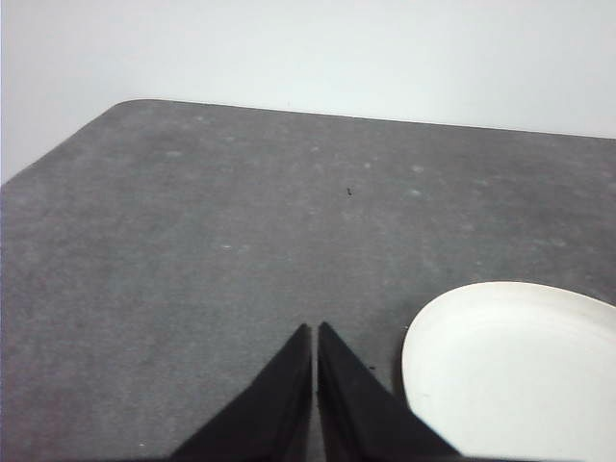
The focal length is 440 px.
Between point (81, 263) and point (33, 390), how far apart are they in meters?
0.117

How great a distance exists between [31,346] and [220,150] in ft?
1.117

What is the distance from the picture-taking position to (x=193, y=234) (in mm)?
382

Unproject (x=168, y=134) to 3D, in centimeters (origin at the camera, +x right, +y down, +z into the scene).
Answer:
(-19.5, -12.9, 58.3)

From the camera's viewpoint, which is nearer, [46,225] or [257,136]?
[46,225]

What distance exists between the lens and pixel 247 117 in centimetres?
67.1

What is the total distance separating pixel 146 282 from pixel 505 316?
0.260m

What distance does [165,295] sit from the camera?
0.312 m

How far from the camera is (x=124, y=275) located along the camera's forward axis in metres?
0.326

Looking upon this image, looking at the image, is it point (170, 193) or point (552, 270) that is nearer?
point (552, 270)

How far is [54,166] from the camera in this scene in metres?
0.472

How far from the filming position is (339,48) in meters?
0.661

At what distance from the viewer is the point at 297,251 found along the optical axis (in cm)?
37.3

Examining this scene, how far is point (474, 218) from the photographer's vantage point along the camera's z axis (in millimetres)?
454

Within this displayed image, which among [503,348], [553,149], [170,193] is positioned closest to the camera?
[503,348]

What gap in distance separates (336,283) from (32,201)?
0.292m

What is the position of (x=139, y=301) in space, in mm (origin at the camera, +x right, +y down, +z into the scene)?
(-122, 49, 304)

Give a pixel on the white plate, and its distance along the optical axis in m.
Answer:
(515, 370), 0.282 m
